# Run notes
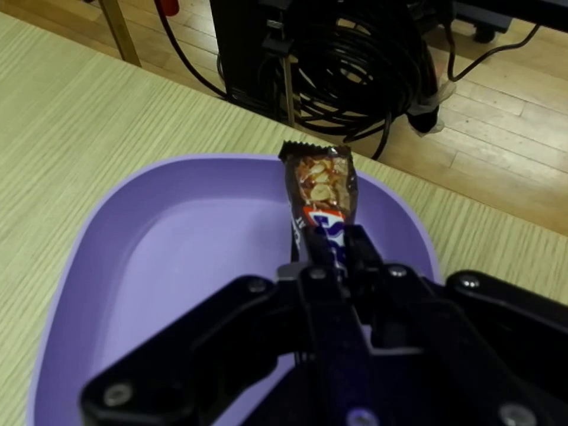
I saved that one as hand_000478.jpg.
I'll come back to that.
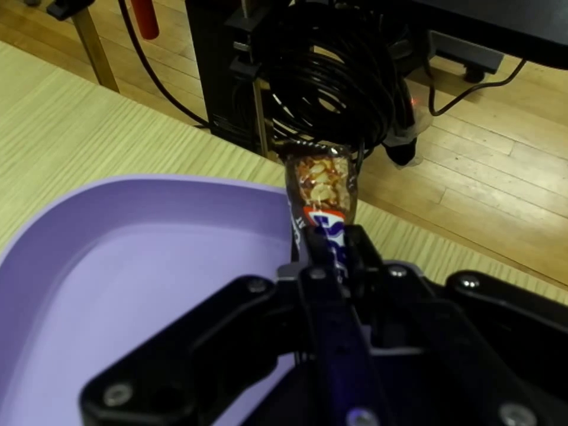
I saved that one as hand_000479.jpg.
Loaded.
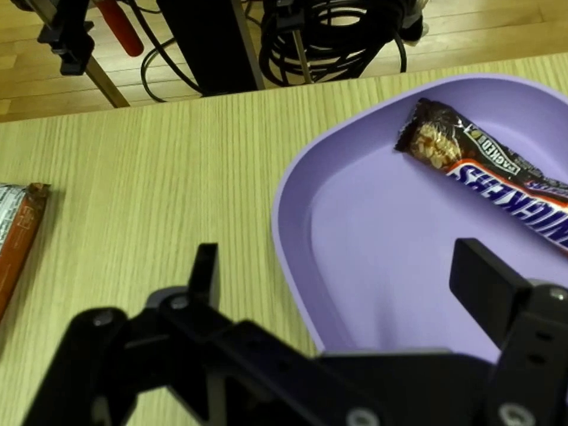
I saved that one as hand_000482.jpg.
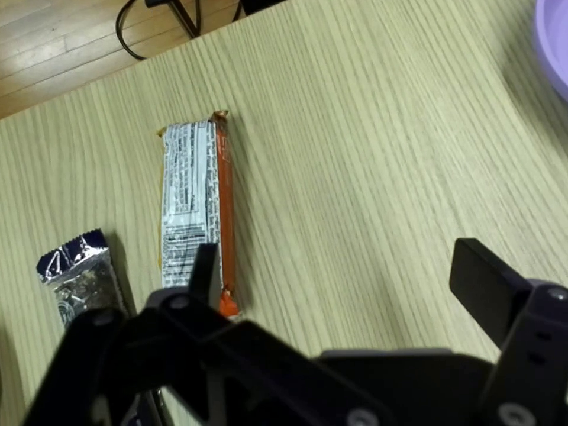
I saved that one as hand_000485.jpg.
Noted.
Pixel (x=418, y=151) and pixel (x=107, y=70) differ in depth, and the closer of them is pixel (x=418, y=151).
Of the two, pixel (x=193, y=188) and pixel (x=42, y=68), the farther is pixel (x=42, y=68).
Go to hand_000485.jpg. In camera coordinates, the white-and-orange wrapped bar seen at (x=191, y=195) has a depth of 238 millimeters.
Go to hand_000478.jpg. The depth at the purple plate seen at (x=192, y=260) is 242 millimeters.
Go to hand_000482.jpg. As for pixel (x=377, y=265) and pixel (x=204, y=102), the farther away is pixel (x=204, y=102).
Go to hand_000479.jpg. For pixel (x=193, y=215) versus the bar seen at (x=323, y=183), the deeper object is pixel (x=193, y=215).
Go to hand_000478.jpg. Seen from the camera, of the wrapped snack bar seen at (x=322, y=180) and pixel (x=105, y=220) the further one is pixel (x=105, y=220).
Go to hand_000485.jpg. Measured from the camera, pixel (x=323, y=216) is 254 millimeters away.
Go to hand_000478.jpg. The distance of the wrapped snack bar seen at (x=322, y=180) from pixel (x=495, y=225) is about 132 millimeters.
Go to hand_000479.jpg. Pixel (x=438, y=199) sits 1110 millimeters from the camera.
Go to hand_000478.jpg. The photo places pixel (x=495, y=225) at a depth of 259 millimeters.
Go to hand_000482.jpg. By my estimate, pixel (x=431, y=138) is 255 millimeters from the camera.
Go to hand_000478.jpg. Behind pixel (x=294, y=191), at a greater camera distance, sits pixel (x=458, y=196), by 84 millimeters.
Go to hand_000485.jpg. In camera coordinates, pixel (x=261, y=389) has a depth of 80 millimeters.
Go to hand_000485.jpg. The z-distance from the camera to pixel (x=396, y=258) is 244 millimeters.
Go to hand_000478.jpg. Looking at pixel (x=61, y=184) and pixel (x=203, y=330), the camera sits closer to pixel (x=203, y=330).
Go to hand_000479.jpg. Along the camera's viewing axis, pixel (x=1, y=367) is 187 millimeters out.
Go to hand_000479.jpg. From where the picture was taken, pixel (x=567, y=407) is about 85 millimeters away.
